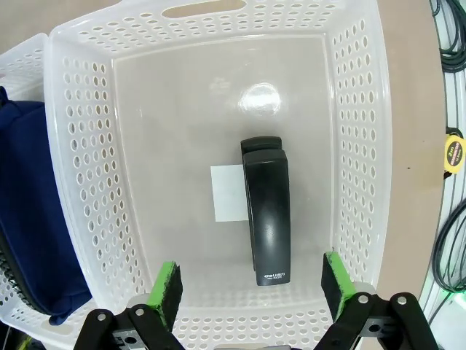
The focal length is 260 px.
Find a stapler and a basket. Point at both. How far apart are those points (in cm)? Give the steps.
Stapler: at (266, 219), depth ≈ 18.4 cm
Basket: at (357, 146), depth ≈ 18.2 cm
Offset in the image plane ≈ 8.8 cm
Depth offset = 18.4 − 18.2 = 0.2 cm
Total distance = √(offset in the image plane² + depth offset²) = √(8.8² + 0.2²) = 8.8 cm
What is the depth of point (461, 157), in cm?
32.0
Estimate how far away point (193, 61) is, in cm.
20.6
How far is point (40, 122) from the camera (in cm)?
18.0
